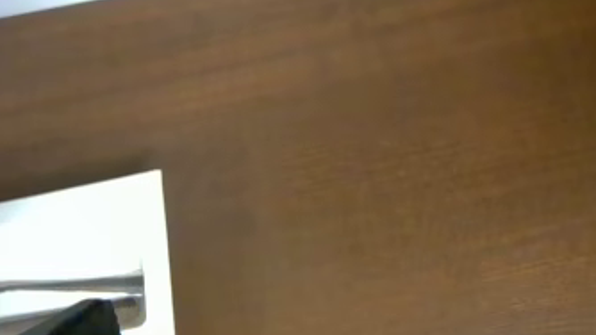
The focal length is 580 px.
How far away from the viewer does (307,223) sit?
489 mm

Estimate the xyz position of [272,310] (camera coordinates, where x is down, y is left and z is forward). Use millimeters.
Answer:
(111, 17, 469)

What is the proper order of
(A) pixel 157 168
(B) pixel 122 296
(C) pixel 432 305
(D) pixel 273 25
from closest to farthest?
(C) pixel 432 305 < (B) pixel 122 296 < (A) pixel 157 168 < (D) pixel 273 25

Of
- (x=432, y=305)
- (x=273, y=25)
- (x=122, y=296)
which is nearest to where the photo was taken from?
(x=432, y=305)

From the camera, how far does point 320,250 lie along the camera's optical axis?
0.480m

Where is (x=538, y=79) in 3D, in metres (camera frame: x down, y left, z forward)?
(-0.081, -0.221, 0.502)

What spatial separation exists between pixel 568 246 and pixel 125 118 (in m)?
0.401

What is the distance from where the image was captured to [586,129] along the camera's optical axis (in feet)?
1.569

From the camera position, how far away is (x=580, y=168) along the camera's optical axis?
1.532ft

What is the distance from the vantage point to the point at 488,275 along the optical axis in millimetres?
450

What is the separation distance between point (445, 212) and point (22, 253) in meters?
0.338

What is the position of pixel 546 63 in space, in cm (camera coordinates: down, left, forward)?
(-9.7, -23.2, 50.7)

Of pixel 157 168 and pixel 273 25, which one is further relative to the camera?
pixel 273 25

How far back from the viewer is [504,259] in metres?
0.452

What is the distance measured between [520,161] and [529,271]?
0.309ft

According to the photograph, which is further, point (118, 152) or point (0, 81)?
point (0, 81)

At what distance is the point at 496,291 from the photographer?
0.445m

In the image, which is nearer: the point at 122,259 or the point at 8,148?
the point at 122,259

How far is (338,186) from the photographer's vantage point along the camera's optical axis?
49.6cm

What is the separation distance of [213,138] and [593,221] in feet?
1.094

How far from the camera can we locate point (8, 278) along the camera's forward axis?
507mm

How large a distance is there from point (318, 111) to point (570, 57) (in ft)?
0.789

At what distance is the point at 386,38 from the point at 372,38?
0.045ft
